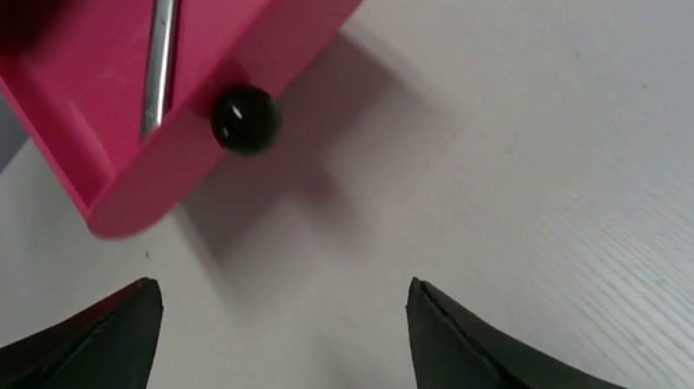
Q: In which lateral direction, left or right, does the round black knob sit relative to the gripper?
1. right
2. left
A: 2
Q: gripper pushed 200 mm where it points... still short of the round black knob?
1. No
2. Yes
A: 1
